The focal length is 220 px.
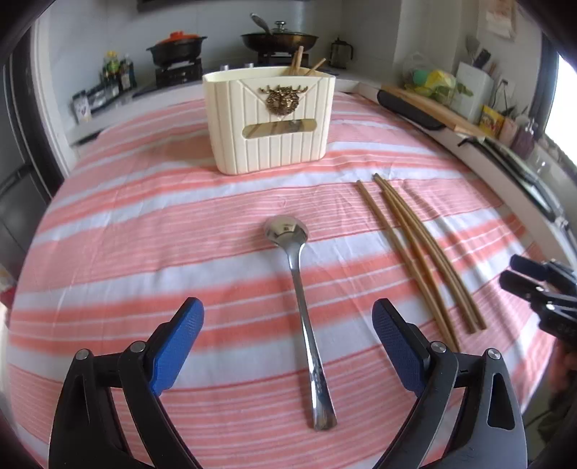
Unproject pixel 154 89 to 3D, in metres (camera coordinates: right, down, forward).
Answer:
(-0.451, -0.513, 0.535)

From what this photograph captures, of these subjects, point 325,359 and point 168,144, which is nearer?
point 325,359

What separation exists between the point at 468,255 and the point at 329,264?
0.188 meters

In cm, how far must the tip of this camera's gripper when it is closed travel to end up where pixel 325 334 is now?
5.2

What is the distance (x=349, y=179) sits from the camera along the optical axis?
281mm

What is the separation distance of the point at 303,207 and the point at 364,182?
103mm

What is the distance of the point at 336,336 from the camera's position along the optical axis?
5.99 inches

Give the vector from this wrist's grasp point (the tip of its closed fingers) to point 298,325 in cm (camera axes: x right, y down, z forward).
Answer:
(0.9, 3.0, 2.8)

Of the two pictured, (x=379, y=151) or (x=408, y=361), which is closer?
(x=408, y=361)

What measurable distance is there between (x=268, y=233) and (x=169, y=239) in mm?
101

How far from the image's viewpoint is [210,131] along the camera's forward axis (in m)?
0.249

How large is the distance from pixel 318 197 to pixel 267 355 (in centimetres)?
17.9

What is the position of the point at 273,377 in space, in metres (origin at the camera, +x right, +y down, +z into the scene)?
(-0.009, 0.096, 0.132)

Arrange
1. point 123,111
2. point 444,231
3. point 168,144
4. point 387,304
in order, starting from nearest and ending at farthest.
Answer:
point 387,304, point 444,231, point 168,144, point 123,111

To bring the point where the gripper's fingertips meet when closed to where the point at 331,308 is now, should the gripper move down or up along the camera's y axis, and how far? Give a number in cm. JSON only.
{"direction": "down", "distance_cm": 2.0}

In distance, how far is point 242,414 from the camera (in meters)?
0.112

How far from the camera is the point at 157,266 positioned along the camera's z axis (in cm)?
18.4

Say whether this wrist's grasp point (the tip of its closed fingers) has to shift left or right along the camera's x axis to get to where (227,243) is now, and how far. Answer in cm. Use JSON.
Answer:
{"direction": "left", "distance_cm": 5.5}

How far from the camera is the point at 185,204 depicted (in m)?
0.238

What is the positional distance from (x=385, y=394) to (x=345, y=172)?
26.6cm

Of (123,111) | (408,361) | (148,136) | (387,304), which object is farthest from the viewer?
(123,111)

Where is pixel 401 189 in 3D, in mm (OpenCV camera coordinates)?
(163, -70, 280)

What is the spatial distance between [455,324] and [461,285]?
1.93 inches

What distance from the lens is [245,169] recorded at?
275 millimetres

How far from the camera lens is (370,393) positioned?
0.122 m

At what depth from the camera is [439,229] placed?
0.768 ft

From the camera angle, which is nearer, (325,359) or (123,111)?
(325,359)
